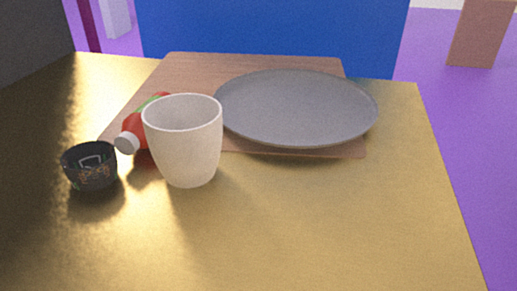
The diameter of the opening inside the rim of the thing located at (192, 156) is 8.7 cm.
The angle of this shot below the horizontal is 34°.
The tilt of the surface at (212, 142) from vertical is 4°.
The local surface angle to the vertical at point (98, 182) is 8°.
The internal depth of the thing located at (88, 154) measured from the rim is 3.3 cm.
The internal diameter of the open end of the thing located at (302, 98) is 26.9 cm.
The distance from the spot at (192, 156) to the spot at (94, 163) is 16.3 cm.
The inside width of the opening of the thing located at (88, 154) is 6.1 cm.
